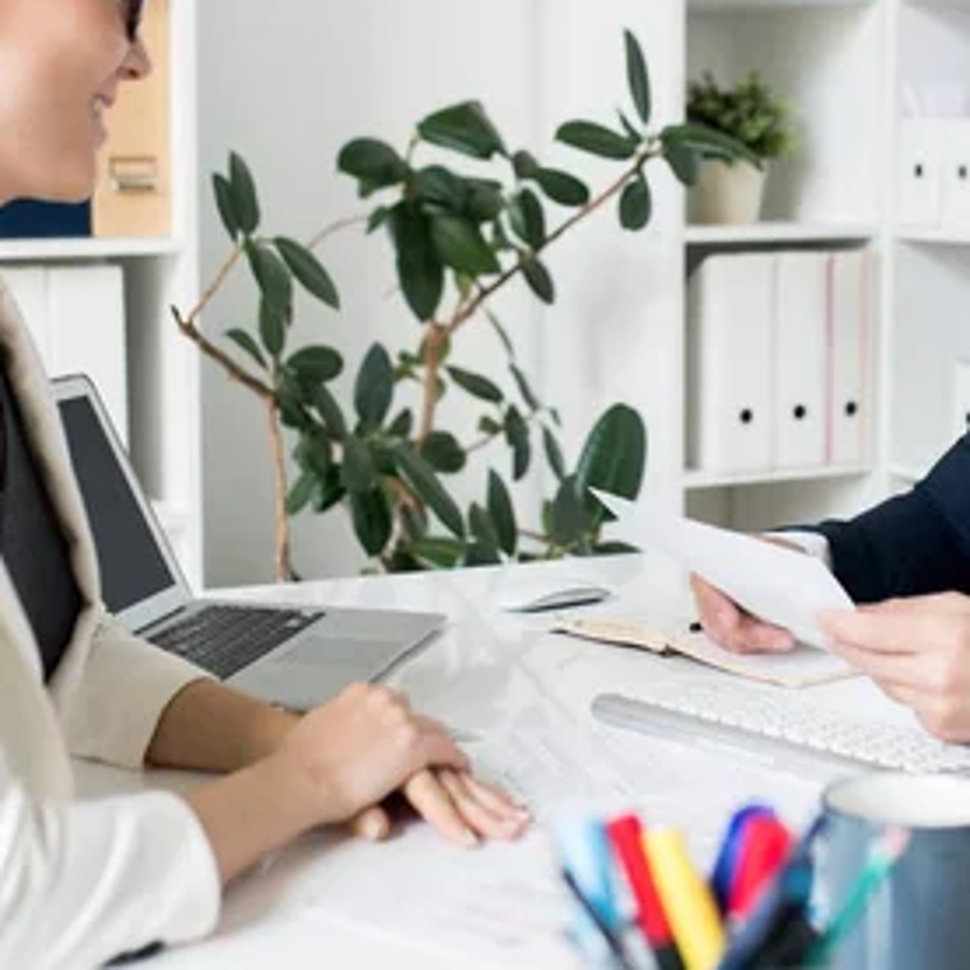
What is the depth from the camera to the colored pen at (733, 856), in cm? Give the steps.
Edge pixels: (762, 804), (718, 906)
Real size across the line of sight ≈ 4.8 cm
Apparent size = √((762 − 718)² + (906 − 804)²) = 111 px
Focal length ≈ 2090 px
Distance = focal length × real size ÷ apparent size = 2090 × 4.8 ÷ 111 = 90.4 cm
